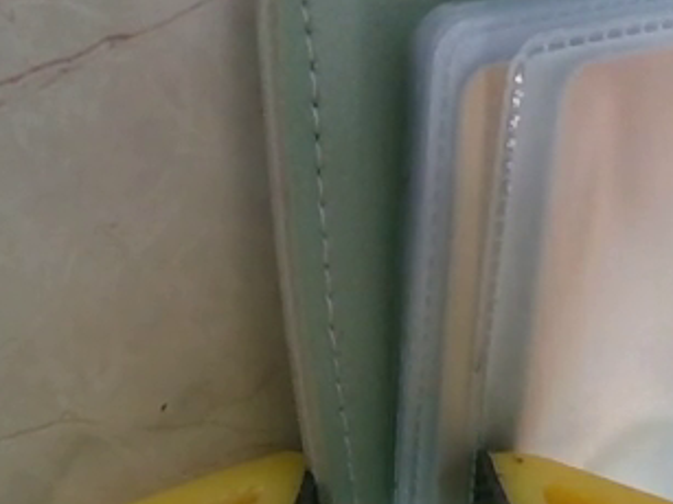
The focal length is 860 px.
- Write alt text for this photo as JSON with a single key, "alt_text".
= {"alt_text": "Close-up of a green stitched holder with clear plastic sleeves on a beige veined surface, with yellow gripper tips at the bottom edge"}
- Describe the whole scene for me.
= A green holder with pale stitching along its edge lies on a beige surface with brownish veins. Clear plastic sleeves with rounded corners are on its right side. Two yellow gripper tips show at the bottom of the view, and the image is slightly blurry.
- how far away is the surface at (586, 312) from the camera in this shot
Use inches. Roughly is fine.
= 3
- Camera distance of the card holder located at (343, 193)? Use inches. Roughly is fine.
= 3
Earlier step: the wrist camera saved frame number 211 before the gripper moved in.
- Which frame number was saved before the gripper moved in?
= Frame number 211 was saved before the gripper moved in.
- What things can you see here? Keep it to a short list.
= Green stitched cover, clear plastic sleeves, yellow gripper fingertips, marbled surface
